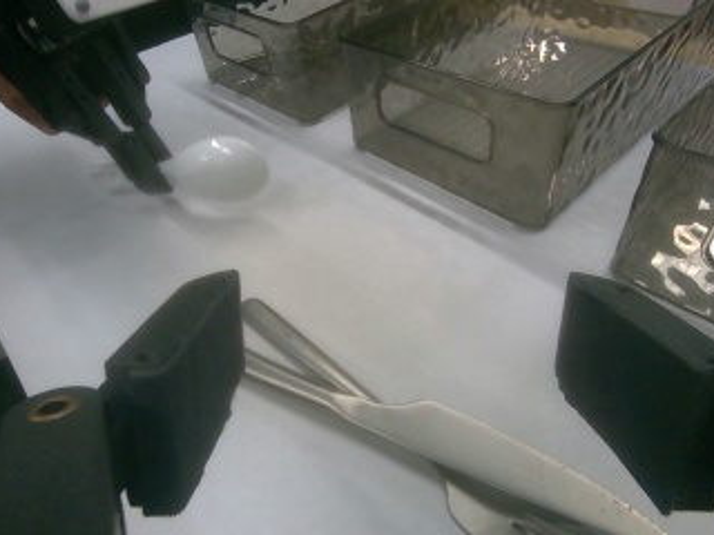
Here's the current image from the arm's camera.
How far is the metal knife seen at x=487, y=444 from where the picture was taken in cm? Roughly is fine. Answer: 18
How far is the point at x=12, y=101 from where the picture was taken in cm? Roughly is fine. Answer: 25
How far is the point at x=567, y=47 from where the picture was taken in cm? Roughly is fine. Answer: 43
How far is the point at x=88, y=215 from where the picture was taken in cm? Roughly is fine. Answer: 32
